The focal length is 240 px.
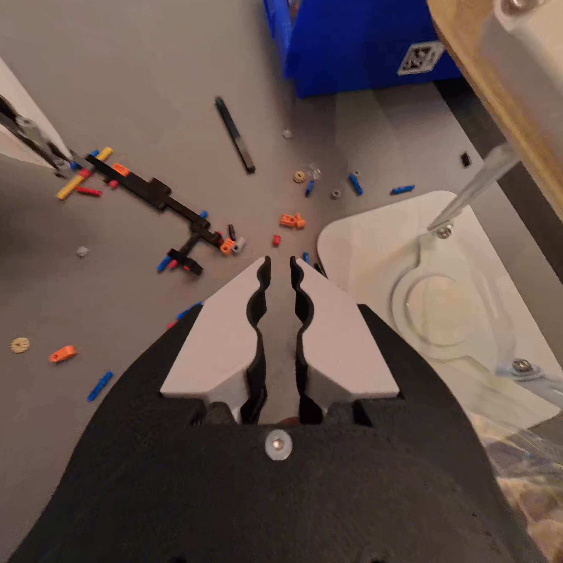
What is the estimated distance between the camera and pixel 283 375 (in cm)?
20.7

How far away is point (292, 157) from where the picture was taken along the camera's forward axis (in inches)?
10.17

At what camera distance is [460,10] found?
88 millimetres

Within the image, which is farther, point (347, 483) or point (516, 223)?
point (516, 223)

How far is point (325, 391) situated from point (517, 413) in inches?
9.57

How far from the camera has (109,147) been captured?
254 mm

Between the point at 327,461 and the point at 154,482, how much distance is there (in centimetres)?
3.3

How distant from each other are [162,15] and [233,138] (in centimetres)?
21.4

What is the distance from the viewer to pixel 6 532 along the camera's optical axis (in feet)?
0.575

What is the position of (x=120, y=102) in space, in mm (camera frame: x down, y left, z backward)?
(-203, 182, -268)

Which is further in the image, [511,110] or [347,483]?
[511,110]

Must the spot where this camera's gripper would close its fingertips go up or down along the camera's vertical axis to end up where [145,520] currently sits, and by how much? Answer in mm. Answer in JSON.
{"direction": "down", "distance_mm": 55}

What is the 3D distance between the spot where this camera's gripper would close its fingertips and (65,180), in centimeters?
25.8

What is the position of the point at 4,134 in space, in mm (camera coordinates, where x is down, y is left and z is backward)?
(-83, 157, -134)

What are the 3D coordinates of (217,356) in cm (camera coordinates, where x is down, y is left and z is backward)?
(2.3, 2.0, -7.3)

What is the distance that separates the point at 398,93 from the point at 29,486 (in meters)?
0.517

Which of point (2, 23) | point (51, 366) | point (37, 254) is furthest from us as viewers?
point (2, 23)

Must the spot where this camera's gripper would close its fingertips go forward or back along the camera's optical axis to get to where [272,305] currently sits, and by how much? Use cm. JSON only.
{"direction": "forward", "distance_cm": 6.8}

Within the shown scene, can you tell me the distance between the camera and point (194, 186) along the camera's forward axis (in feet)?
0.810

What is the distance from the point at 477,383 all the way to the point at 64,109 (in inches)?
19.79

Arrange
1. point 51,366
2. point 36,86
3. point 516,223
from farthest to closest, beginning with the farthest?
point 36,86 > point 516,223 > point 51,366

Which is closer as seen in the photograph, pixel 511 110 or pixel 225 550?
pixel 225 550

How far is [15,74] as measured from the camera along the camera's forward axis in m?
0.272

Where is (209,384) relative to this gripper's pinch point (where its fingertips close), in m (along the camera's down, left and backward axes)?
(0.043, 0.020, 0.088)

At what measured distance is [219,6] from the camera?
30.6 centimetres

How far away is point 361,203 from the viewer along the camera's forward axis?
0.813 feet

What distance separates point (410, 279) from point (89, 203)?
325 mm
